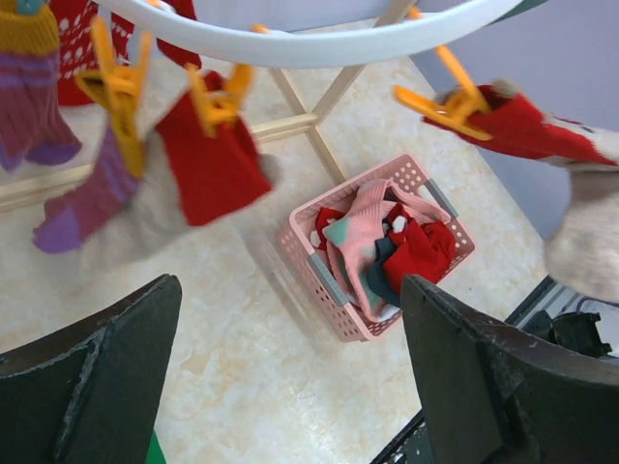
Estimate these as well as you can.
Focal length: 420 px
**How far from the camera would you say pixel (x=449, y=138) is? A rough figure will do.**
946mm

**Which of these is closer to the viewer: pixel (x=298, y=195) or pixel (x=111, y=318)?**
pixel (x=111, y=318)

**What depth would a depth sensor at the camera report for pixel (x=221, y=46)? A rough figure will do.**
181mm

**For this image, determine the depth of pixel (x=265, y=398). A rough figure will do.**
546mm

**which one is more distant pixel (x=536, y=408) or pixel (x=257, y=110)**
pixel (x=257, y=110)

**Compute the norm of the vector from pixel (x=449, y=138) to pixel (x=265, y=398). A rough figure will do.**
692mm

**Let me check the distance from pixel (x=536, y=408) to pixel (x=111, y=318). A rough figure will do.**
90mm

